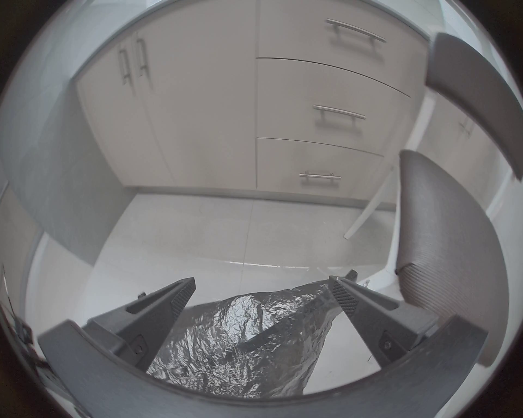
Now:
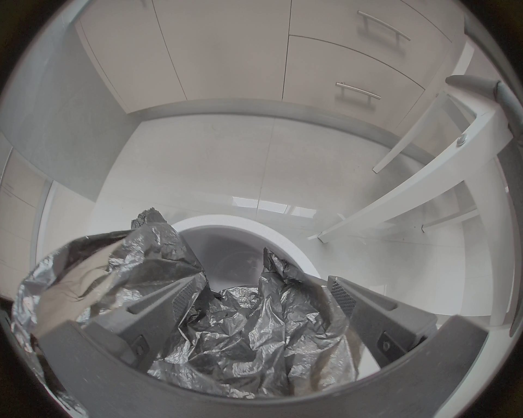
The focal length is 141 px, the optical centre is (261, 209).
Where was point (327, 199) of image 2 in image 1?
[301, 276]
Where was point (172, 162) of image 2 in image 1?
[165, 243]
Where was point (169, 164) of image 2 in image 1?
[162, 244]
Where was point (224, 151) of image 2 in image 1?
[210, 235]
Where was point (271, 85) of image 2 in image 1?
[246, 178]
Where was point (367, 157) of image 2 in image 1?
[337, 225]
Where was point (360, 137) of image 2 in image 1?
[331, 206]
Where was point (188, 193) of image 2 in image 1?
[179, 275]
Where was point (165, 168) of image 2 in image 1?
[158, 248]
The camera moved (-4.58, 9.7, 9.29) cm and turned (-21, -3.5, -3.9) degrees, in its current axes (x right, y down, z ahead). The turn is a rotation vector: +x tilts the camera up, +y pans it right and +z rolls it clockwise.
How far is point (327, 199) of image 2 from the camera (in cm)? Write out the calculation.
Same point in image 1: (301, 276)
Lens distortion: too large to triangulate
Depth: about 42.0 cm
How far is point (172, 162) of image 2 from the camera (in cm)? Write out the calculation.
Same point in image 1: (165, 243)
Lens distortion: too large to triangulate
Depth: about 47.1 cm
